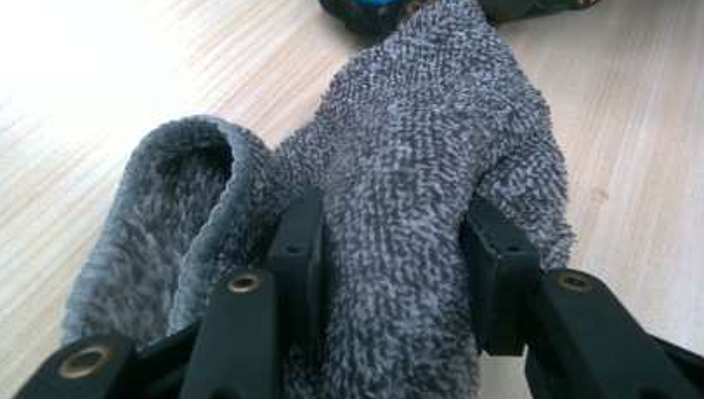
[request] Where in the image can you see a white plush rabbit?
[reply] I can't see the white plush rabbit here.
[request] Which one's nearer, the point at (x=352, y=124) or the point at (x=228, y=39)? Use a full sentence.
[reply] When the point at (x=352, y=124) and the point at (x=228, y=39) are compared by distance to the camera, the closer is the point at (x=352, y=124).
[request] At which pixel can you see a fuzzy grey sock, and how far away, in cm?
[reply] (x=418, y=163), 8.4 cm
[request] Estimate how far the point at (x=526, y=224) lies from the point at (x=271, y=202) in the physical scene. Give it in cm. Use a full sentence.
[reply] The 3D distance between the point at (x=271, y=202) and the point at (x=526, y=224) comes to 6.4 cm.
